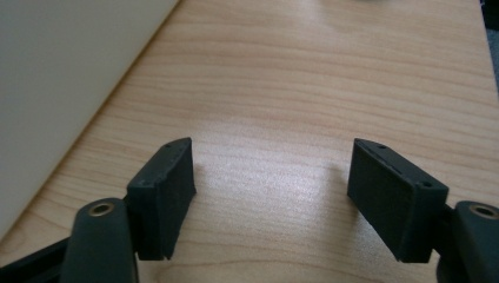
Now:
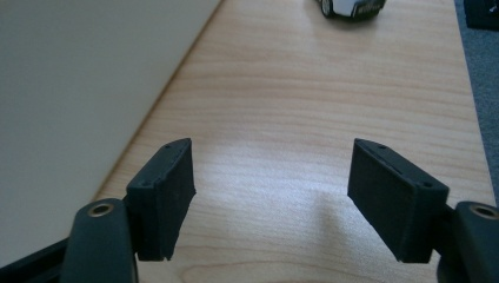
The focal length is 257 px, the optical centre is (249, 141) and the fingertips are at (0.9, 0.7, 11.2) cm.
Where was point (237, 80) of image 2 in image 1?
[230, 46]
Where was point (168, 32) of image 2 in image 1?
out of view
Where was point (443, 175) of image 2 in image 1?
[463, 165]
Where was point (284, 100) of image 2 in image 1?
[285, 73]
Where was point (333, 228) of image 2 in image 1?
[340, 222]
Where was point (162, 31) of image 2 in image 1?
out of view
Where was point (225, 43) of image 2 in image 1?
[217, 2]
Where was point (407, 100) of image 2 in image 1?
[424, 80]
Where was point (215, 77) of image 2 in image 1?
[205, 41]
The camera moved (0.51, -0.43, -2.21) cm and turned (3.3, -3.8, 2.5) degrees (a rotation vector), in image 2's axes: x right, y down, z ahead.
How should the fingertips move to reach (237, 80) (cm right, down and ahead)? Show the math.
In image 1: (230, 46)
Lens distortion: small
With the camera's turn undone = (230, 46) rotated by (-3.3, 3.8, -2.5) degrees = (244, 63)
Disparity in y = 63 - 80 = -17 px
Pixels from centre = 63 - 141 = -78 px
Depth = (focal length * move down - pixels from centre * move ahead) / disparity = (257 * (-0.43) - (-78) * (-2.21)) / (-17) = (-110.51 - 172.38) / (-17) = -282.89 / (-17) = 16.6 cm
Right of the camera = (x - centre x) * depth / focal length = (237 - 249) * 16.6 / 257 = -0.8 cm
Down from the camera = (y - centre y) * depth / focal length = (80 - 141) * 16.6 / 257 = -3.9 cm
Offset = (right, down, depth) - fingertips = (-0.8, -3.9, 16.6) - (0.9, 0.7, 11.2) = (-1.7, -4.6, 5.4) cm
If I closed now, would that point be between the fingertips? no
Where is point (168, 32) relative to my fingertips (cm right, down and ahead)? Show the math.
In image 1: out of view, so can't triangulate
Estimated depth ≈ 15.5 cm
Right of the camera = (x - centre x) * depth / focal length = (168 - 249) * 15.5 / 257 = -4.9 cm
Down from the camera = (y - centre y) * depth / focal length = (32 - 141) * 15.5 / 257 = -6.6 cm
Offset = (right, down, depth) - fingertips = (-4.9, -6.6, 15.5) - (0.9, 0.7, 11.2) = (-5.8, -7.3, 4.3) cm
If I closed now, would that point be between the fingertips? no
